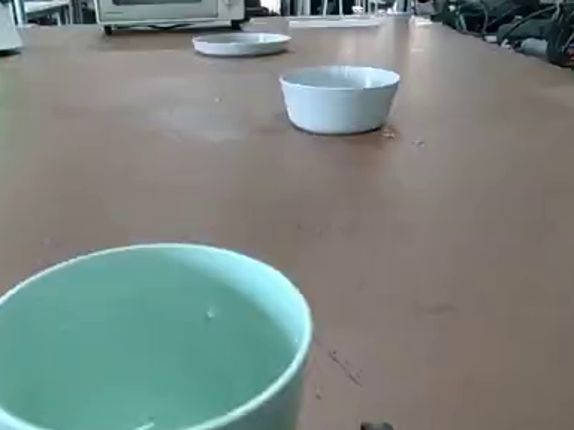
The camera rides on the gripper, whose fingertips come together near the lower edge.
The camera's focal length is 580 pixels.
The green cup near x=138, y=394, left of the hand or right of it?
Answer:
Left
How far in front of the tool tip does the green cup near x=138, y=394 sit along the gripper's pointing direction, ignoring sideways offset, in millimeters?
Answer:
About 8 mm
